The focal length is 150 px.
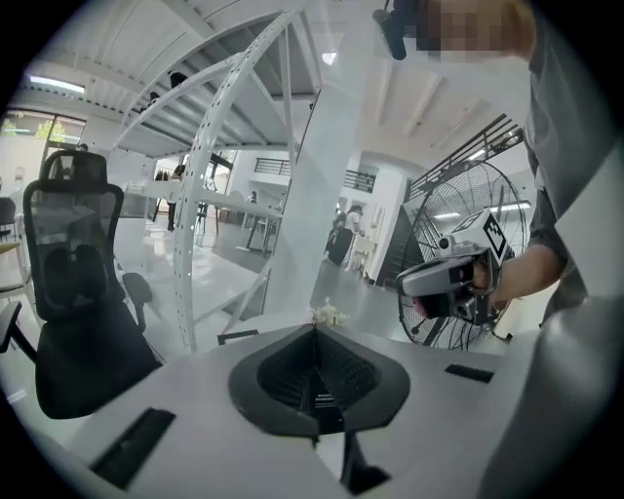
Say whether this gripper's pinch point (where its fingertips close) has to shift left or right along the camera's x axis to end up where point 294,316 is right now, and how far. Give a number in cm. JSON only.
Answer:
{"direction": "left", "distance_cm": 6.8}

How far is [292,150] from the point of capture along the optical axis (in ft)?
2.066

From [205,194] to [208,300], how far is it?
1.397 ft

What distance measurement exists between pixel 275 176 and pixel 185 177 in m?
5.333

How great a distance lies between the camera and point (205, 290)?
0.563 m

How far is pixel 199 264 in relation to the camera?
756 millimetres

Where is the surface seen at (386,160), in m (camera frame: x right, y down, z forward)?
(2.521, -3.022, 4.165)

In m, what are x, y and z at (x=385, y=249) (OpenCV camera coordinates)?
(1.251, -0.007, 2.322)

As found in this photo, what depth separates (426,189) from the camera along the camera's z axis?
327.2 cm

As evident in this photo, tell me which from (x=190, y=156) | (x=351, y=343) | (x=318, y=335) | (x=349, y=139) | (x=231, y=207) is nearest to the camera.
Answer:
(x=351, y=343)

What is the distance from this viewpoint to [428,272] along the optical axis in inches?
5.87

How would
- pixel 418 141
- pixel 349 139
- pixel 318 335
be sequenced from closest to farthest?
pixel 318 335 < pixel 349 139 < pixel 418 141

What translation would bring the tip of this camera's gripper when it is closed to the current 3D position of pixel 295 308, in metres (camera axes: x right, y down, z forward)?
(-0.087, 0.249, 0.624)

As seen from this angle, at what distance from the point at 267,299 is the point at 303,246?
1.156ft

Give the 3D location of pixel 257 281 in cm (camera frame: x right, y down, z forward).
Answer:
(-27.6, 16.0, 73.1)

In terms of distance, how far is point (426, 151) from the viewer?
3683 mm

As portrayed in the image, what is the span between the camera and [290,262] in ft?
2.296

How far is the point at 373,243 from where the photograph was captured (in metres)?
2.584

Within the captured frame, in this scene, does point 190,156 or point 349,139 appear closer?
point 190,156

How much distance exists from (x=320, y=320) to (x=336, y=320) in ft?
0.208

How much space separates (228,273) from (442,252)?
92.6 cm

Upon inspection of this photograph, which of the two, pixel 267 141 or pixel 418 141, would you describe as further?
pixel 418 141

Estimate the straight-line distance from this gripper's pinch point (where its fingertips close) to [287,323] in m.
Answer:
0.416

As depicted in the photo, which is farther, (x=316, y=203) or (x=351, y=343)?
(x=316, y=203)

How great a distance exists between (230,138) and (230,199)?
70.6 cm

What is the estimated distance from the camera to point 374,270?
7.915 ft

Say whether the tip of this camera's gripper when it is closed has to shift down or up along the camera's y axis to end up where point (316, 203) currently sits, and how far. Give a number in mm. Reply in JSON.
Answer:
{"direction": "up", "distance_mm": 267}
